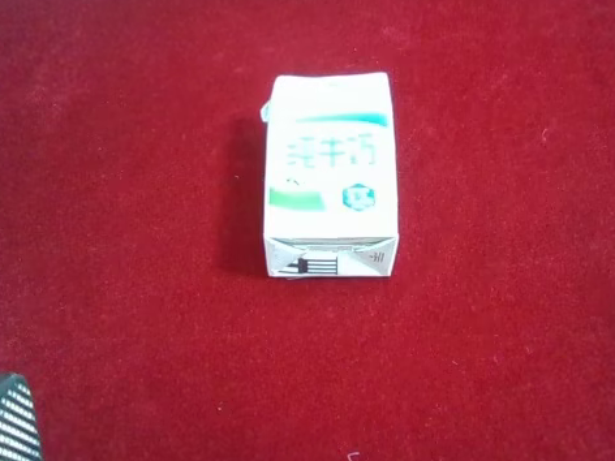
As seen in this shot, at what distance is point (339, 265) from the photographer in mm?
395

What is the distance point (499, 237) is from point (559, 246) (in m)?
0.03

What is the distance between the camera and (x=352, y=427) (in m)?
0.36

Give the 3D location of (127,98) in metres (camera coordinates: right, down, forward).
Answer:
(-0.107, -0.079, 0.479)

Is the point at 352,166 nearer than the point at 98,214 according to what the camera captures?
Yes

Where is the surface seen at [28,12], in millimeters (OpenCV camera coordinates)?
(-178, -140, 522)

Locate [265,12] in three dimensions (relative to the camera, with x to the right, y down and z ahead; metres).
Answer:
(-0.027, -0.140, 0.515)

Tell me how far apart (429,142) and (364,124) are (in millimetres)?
58

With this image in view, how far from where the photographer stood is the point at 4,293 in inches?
16.17

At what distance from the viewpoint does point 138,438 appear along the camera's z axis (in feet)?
1.20

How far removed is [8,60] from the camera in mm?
499

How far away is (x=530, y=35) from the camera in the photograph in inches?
19.49

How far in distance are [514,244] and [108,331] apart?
211 mm

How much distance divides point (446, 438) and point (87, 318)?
0.18 metres

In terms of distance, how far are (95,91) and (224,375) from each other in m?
0.20

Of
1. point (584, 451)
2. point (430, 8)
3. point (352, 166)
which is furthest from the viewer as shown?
point (430, 8)

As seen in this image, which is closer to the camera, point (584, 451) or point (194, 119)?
point (584, 451)

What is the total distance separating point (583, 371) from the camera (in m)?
0.37

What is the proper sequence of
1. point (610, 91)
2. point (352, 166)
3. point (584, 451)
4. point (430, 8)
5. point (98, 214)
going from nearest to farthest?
point (584, 451) < point (352, 166) < point (98, 214) < point (610, 91) < point (430, 8)

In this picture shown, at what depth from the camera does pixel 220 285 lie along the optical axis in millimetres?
408

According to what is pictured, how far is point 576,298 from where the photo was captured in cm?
39.6

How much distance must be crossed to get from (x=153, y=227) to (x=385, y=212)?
0.13 meters
